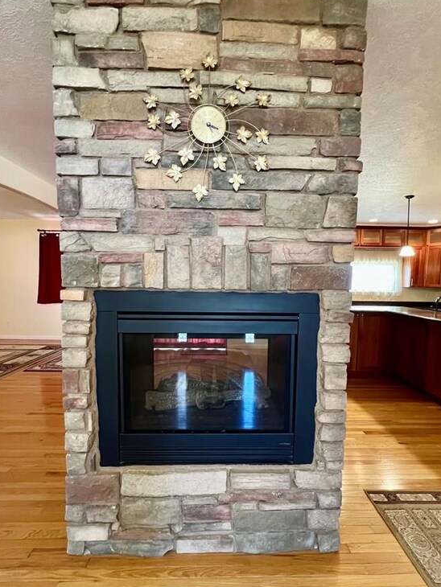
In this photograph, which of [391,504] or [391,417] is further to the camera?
[391,417]

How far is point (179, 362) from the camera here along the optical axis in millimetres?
1638

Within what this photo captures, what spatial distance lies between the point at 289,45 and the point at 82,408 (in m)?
1.76

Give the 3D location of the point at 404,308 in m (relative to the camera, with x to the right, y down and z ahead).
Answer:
(2.75, 0.23, 5.14)

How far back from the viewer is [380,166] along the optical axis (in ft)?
10.8

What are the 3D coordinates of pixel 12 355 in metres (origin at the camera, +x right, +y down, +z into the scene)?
(-3.28, 0.98, 5.51)

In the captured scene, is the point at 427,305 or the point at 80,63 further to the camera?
the point at 427,305

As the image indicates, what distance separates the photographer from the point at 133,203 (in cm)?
147

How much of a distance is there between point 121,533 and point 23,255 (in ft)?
20.8

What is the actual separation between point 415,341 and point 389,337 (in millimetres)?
472

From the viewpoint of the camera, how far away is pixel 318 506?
1.54 metres

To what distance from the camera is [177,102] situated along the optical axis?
1.47m

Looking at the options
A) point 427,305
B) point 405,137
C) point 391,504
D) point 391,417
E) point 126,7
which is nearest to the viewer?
point 126,7

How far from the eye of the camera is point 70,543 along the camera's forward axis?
5.01ft

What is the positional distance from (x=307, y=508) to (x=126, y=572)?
0.83 metres

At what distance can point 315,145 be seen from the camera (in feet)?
4.89

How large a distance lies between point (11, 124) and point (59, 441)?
2.41m

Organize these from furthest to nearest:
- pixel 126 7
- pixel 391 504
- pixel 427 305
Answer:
pixel 427 305 > pixel 391 504 > pixel 126 7

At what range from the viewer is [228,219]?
1.49 metres

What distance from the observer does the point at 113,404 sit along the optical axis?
1.55 meters

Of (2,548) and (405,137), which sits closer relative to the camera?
(2,548)

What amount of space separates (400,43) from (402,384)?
375 cm

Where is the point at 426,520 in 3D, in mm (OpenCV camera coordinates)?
(1094, 1212, 1782)
